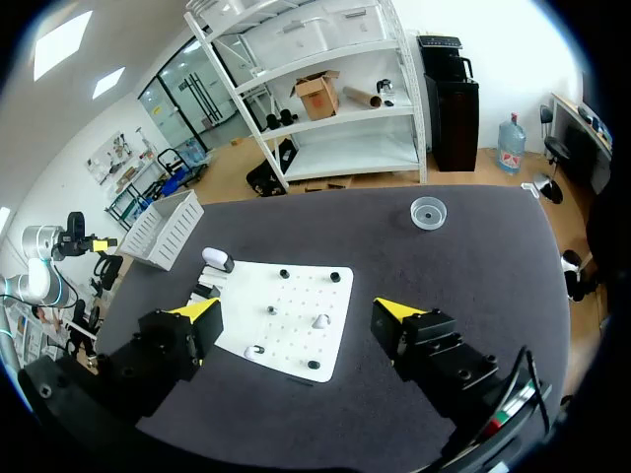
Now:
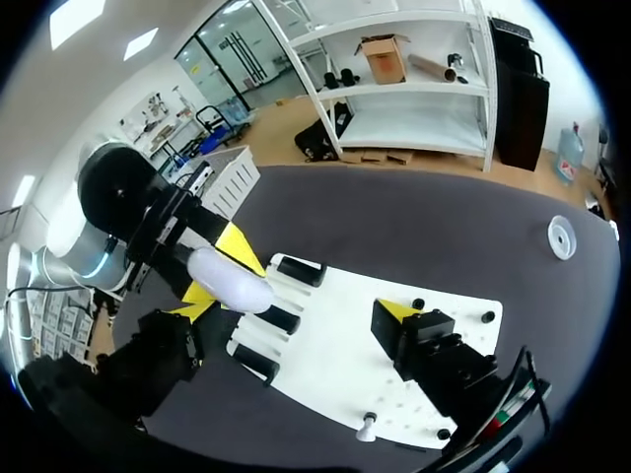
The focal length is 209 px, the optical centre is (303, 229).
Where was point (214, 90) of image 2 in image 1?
[174, 131]
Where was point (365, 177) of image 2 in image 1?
[267, 204]
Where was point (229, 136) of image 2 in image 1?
[188, 178]
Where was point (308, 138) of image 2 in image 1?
[257, 176]
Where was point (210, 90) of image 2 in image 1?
[170, 131]
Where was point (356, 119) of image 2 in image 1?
[300, 154]
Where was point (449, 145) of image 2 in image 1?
[384, 165]
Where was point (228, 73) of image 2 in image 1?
[186, 114]
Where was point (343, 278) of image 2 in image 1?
[245, 267]
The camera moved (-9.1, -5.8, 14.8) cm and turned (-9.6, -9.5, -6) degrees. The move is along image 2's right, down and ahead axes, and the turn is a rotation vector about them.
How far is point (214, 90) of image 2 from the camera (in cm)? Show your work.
In image 1: (174, 131)
Lens distortion: too large to triangulate
Depth ≈ 323.0 cm
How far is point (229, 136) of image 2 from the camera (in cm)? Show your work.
In image 1: (188, 178)
Lens distortion: too large to triangulate
Depth ≈ 291.2 cm
